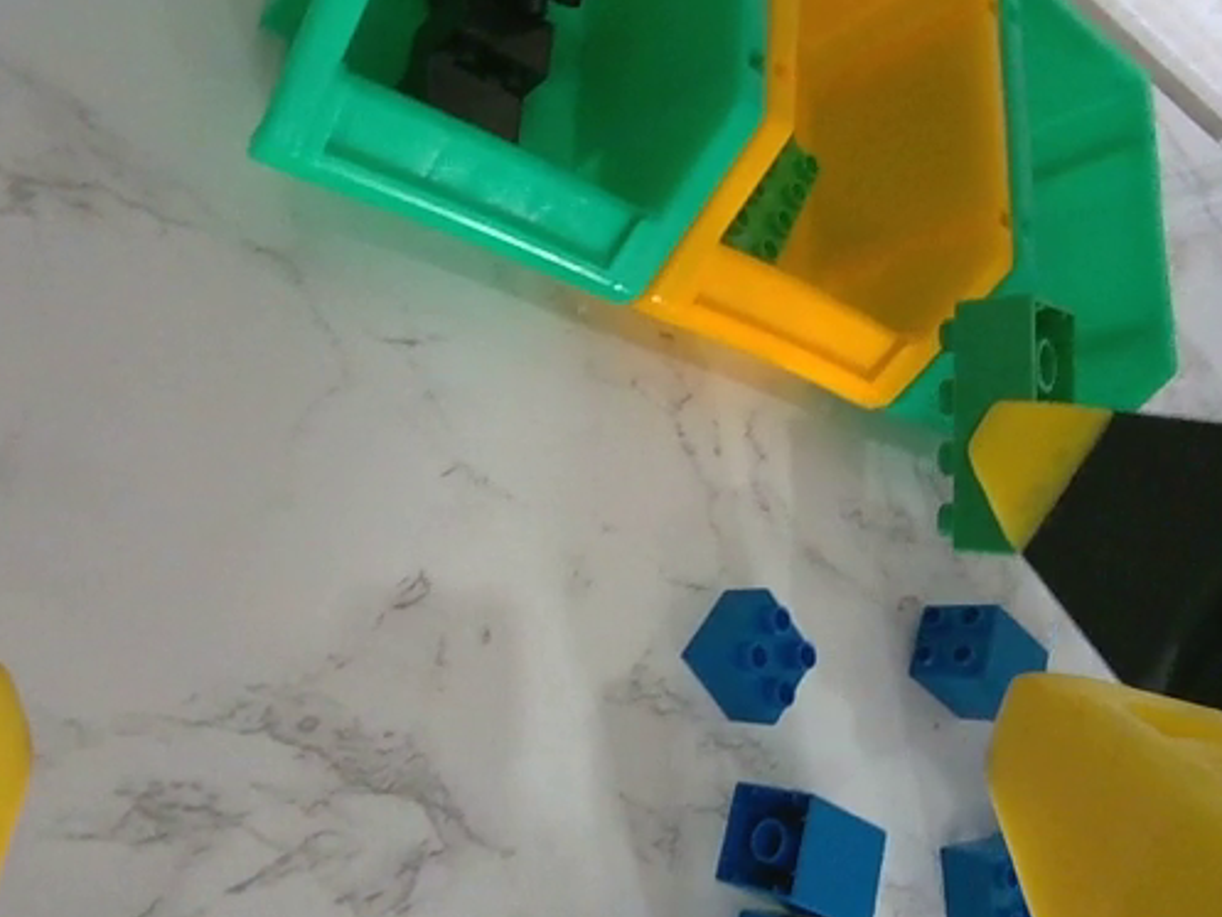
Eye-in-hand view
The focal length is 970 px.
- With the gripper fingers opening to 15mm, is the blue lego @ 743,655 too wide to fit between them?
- Yes.
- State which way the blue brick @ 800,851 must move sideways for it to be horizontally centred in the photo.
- Left.
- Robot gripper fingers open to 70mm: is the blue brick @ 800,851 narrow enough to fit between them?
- Yes.
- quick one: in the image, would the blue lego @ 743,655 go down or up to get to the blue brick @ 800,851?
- Down.
